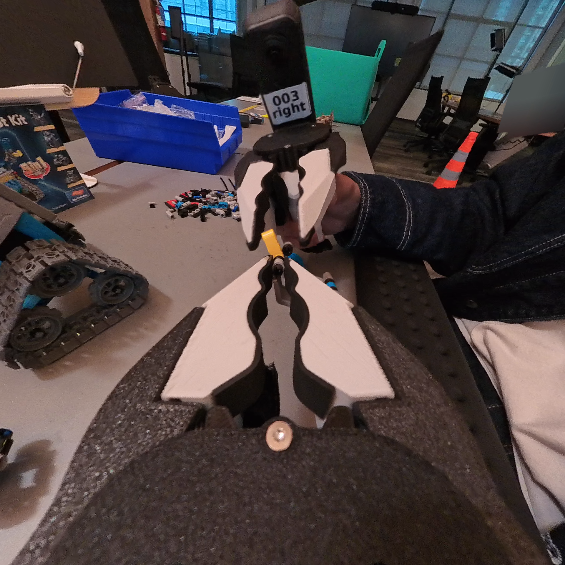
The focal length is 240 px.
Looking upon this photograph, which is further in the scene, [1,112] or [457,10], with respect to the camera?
[457,10]

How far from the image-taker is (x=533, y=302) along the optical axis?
0.887 ft

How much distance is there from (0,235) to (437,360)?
0.359 m

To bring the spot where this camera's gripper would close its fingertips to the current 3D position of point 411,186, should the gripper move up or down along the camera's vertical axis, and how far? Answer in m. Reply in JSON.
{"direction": "up", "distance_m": 0.115}

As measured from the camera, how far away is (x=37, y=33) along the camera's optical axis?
0.310 m

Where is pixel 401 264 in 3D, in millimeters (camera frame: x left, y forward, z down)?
(-163, 324, -25)

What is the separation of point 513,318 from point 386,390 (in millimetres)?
344

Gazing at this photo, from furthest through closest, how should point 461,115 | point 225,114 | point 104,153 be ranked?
point 461,115 → point 225,114 → point 104,153

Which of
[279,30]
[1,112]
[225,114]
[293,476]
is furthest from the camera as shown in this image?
[225,114]

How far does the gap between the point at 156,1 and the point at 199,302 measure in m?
4.680

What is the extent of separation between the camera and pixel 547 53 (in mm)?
4163

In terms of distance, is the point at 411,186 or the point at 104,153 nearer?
the point at 411,186

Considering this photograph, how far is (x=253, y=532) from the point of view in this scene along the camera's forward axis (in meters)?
0.039

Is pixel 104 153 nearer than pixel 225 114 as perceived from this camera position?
Yes

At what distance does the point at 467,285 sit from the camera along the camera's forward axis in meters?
0.324

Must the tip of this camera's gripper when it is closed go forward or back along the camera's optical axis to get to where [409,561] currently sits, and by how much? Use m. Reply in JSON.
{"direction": "back", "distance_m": 0.116}

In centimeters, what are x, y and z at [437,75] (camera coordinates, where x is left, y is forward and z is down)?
(-325.7, 499.2, -436.6)

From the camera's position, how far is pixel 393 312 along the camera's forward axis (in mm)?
255

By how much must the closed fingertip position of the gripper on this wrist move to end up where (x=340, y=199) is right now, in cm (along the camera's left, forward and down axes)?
(-6.9, 12.9, -8.4)

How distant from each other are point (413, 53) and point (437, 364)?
1.168 m

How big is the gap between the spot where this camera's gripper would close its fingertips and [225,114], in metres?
0.637

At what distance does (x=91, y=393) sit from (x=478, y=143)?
13.790 feet

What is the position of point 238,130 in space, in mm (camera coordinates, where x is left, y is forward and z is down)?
(116, 628, -403)

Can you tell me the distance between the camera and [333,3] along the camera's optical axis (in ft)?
15.758

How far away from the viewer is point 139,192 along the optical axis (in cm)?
42.8

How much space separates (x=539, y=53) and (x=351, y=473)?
745.0cm

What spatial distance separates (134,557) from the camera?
0.037 meters
